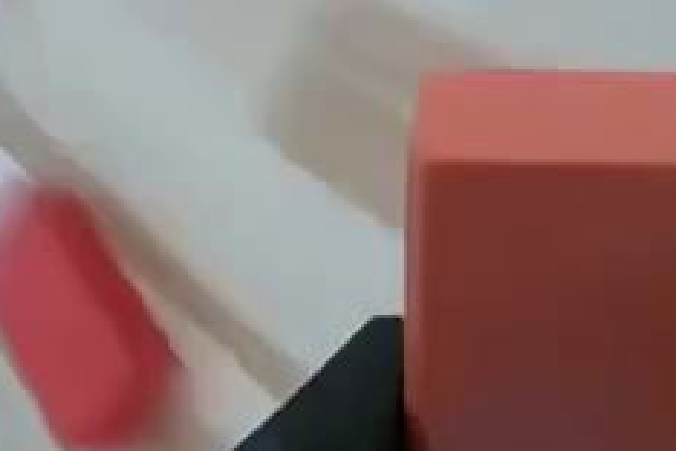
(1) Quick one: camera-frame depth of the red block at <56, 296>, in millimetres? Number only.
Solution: 201
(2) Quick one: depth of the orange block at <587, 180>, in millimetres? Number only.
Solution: 72
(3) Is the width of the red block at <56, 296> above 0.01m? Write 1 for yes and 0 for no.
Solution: 1
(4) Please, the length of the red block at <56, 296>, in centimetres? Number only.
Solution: 6.3
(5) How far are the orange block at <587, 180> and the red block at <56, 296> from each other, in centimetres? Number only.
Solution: 16.0
